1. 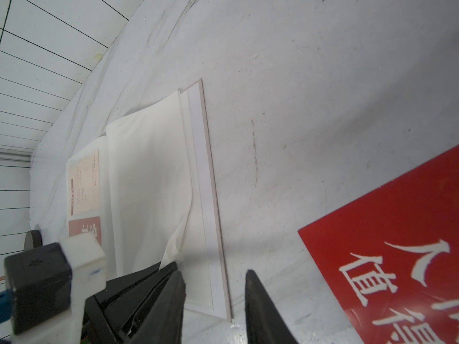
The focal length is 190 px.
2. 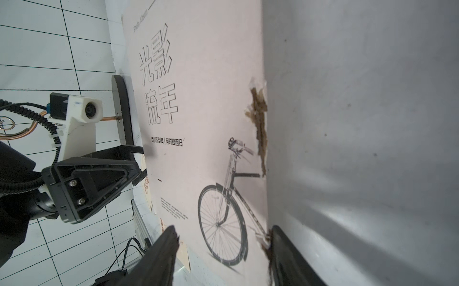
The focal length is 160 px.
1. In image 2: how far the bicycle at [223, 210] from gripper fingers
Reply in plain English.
Distance from the claw tips to the bicycle at [223, 210] is estimated at 0.7 inches.
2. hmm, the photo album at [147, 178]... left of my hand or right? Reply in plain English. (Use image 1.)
The side of the gripper that the photo album at [147, 178] is on is the left.
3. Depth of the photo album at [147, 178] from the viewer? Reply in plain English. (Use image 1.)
The camera is separated from the photo album at [147, 178] by 10.9 inches.
